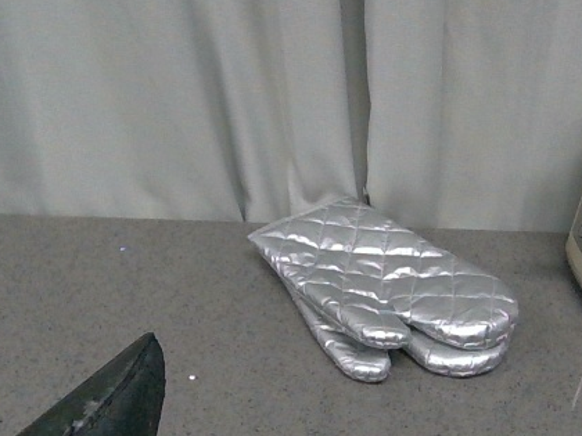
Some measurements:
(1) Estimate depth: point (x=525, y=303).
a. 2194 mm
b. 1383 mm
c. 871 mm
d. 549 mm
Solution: d. 549 mm
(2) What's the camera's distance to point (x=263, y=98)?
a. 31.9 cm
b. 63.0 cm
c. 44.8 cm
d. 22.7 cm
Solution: b. 63.0 cm
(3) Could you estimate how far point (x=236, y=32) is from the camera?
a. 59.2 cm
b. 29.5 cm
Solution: a. 59.2 cm
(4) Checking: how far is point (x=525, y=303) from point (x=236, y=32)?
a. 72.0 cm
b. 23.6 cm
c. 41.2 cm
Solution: c. 41.2 cm
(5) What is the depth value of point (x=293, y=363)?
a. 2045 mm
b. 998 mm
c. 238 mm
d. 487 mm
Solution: d. 487 mm
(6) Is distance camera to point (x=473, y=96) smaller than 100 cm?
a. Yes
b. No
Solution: a. Yes
